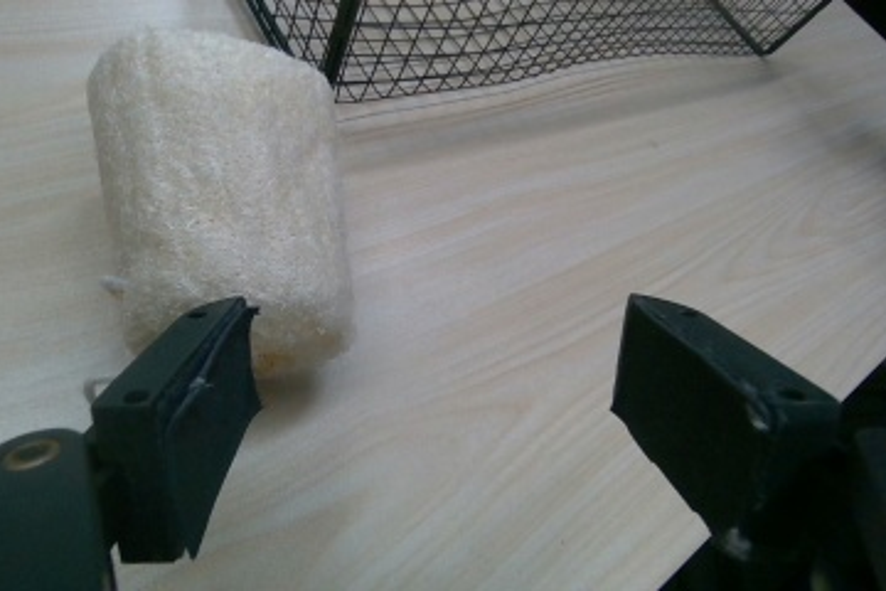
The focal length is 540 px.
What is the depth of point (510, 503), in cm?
17.2
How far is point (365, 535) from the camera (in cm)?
15.3
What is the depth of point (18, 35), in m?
0.189
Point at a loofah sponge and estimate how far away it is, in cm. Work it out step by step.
Position in the image: (212, 109)
Opposite edges: (107, 212), (337, 190)
Span in the image = √((337 − 107)² + (212 − 190)²) = 231 px
Real span ≈ 5.5 cm
Depth = focal length × real span / span in the image = 540 × 5.5 / 231 = 12.9 cm
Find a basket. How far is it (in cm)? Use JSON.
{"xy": [392, 48], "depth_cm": 25.1}
